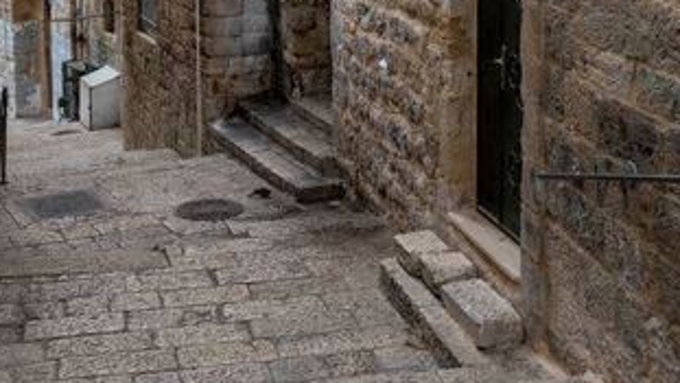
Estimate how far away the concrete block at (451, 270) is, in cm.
627.0
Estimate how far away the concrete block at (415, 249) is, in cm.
661.7
